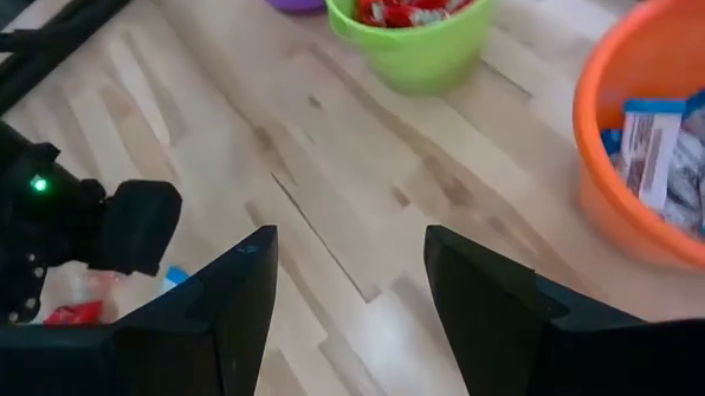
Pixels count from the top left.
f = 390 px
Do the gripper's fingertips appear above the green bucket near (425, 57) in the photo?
No.
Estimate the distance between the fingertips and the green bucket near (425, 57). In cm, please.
About 24 centimeters straight-line.
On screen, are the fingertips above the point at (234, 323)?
Yes.
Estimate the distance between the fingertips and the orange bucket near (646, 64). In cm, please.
About 26 centimeters straight-line.
